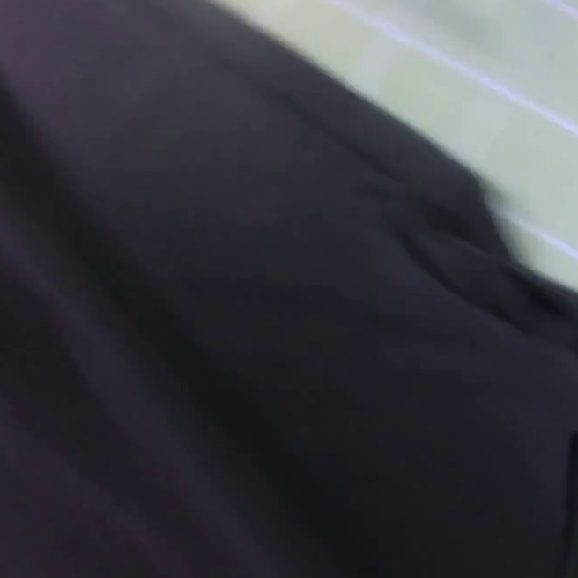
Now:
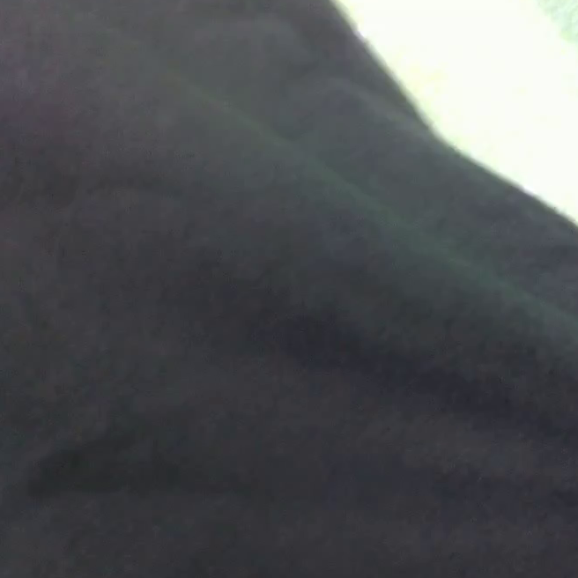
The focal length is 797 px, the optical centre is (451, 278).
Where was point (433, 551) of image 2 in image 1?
[349, 240]
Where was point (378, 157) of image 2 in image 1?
[272, 65]
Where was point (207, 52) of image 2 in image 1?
[180, 47]
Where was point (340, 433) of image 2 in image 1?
[289, 201]
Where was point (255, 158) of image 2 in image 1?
[212, 85]
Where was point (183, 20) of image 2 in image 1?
[165, 37]
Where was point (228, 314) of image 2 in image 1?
[222, 163]
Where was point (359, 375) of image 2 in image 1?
[290, 170]
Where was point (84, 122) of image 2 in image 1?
[133, 97]
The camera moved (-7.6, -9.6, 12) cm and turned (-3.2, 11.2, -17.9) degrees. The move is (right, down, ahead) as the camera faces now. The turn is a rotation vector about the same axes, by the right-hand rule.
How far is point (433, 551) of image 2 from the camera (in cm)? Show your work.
In image 1: (349, 240)
Lens distortion: small
With the camera's turn undone = (349, 240) rotated by (3.2, -11.2, 17.9) degrees = (211, 137)
Shift in y = 137 - 551 = -414 px
Pixels from centre = 137 - 278 = -141 px
Depth = (focal length · move down - pixels from centre · move ahead) / shift = (797 · (-9.6) - (-141) · 12) / (-414) = (-7651.2 - (-1692)) / (-414) = -5959.2 / (-414) = 14.4 cm
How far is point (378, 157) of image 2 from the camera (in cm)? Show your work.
In image 1: (272, 65)
Lens distortion: small
With the camera's turn undone = (272, 65) rotated by (3.2, -11.2, 17.9) degrees = (186, -71)
Shift in y = -71 - 157 = -228 px
Pixels from centre = -71 - 278 = -349 px
Depth = (focal length · move down - pixels from centre · move ahead) / shift = (797 · (-9.6) - (-349) · 12) / (-228) = (-7651.2 - (-4188)) / (-228) = -3463.2 / (-228) = 15.2 cm
